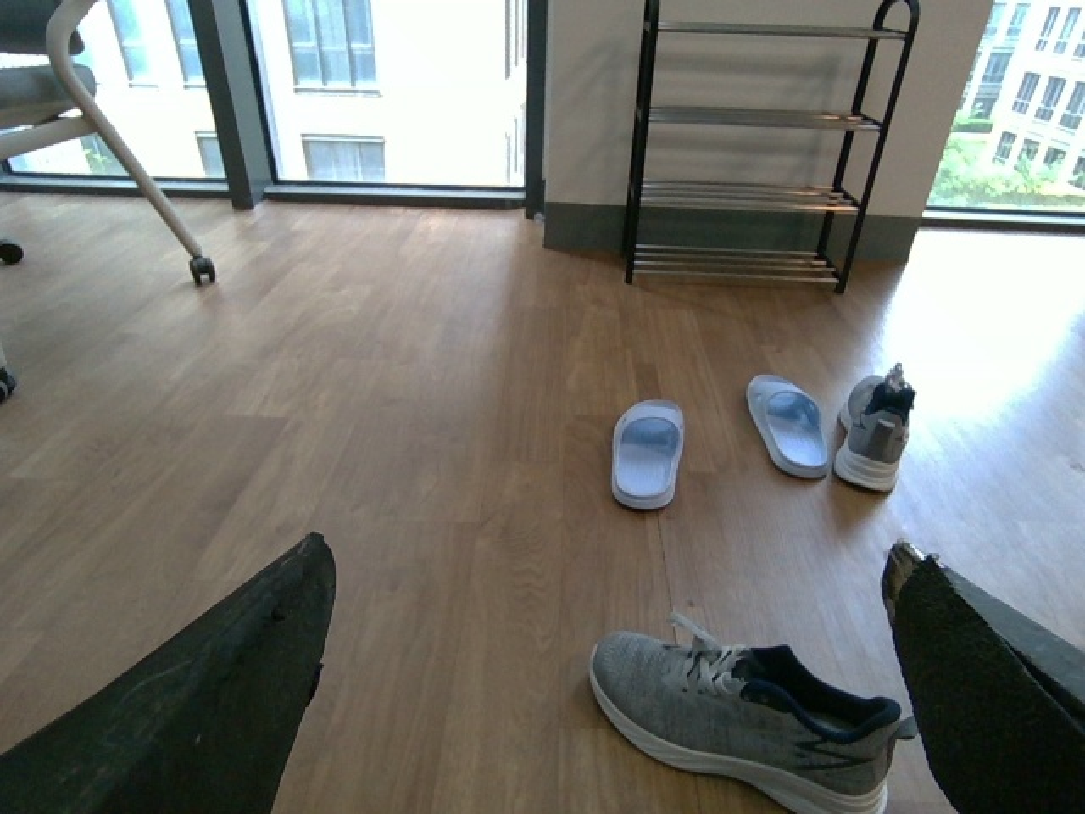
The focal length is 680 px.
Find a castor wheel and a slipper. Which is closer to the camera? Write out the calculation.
Castor wheel: pixel (200, 267), depth ~ 152.0 cm
Slipper: pixel (650, 433), depth ~ 95.8 cm
Depths: 95.8 < 152.0
Answer: slipper
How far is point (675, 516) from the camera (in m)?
0.857
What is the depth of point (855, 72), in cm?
142.3
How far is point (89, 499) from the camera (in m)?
0.866
